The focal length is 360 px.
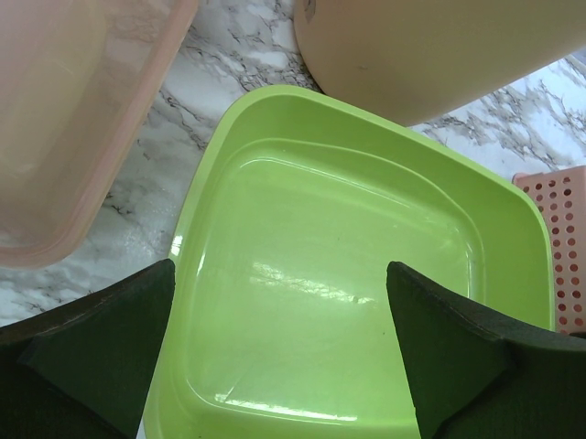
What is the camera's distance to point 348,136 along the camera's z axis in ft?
1.010

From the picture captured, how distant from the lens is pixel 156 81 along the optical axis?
0.191 metres

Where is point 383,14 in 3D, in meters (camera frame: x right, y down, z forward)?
(0.062, -0.149, 0.253)

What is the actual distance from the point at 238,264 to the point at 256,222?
41 millimetres

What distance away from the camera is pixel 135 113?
18.5 centimetres

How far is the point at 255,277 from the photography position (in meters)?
0.310

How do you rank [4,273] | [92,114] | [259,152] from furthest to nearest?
[259,152] > [92,114] > [4,273]

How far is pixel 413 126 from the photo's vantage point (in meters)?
0.417

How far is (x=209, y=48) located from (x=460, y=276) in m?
0.358

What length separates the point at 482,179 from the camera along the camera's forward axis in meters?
0.347

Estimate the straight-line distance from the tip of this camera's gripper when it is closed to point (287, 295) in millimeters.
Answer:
177

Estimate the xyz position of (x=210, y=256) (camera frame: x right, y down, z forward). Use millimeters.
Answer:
(-71, 27, 297)

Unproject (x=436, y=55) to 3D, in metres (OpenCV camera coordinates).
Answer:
(0.102, -0.123, 0.260)

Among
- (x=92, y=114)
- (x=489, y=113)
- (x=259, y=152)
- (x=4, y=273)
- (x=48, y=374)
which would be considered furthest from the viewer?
(x=489, y=113)

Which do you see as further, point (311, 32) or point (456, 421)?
point (311, 32)

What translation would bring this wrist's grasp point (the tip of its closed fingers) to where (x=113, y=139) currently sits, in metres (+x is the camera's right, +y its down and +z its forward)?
(-0.086, -0.061, 0.031)

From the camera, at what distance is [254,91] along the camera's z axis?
25.0 centimetres

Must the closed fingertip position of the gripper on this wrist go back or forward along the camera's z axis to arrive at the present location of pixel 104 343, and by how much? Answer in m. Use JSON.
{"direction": "back", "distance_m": 0.054}

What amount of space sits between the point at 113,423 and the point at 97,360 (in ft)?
0.074

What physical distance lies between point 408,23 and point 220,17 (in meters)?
0.182

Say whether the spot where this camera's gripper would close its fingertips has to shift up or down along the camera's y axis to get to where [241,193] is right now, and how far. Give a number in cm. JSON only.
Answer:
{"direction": "up", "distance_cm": 4.6}

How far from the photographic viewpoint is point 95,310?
0.304 feet

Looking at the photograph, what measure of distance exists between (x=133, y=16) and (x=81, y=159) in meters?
0.129

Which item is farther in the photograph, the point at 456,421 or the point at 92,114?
the point at 92,114

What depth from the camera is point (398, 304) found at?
132 millimetres

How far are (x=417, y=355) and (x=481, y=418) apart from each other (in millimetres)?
37

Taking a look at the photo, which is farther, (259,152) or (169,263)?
(259,152)
